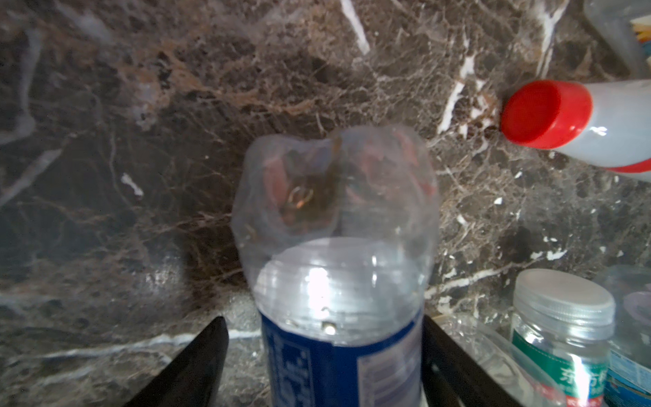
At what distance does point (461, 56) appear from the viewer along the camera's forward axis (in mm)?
117

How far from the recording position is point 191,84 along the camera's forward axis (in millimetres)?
84

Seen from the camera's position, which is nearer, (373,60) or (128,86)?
(128,86)

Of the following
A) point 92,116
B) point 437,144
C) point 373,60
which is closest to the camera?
point 92,116

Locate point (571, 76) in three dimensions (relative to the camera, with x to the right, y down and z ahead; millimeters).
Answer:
(150, -72, 143)

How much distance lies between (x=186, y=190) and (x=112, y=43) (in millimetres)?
51

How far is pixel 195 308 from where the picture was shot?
10.4 cm

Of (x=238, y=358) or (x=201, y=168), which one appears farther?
(x=238, y=358)

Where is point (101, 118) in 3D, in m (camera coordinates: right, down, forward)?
(-0.079, -0.028, 0.078)

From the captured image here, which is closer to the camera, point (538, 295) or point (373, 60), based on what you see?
point (373, 60)

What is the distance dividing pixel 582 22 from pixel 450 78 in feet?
0.318

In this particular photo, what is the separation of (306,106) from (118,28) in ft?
0.223

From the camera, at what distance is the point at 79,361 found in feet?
0.307

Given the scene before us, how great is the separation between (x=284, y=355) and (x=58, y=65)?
11.2cm

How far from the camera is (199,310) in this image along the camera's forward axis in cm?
10.4

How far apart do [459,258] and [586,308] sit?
0.061 metres

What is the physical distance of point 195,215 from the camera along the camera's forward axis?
0.095 m

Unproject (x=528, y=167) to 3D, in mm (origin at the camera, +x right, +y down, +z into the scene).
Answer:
(128, -21, 149)

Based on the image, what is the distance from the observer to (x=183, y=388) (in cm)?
6.6

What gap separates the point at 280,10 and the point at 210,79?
37 millimetres

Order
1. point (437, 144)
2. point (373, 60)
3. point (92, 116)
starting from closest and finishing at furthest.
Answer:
1. point (92, 116)
2. point (373, 60)
3. point (437, 144)

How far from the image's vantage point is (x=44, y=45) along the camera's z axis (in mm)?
70

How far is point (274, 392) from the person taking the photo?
0.246 feet
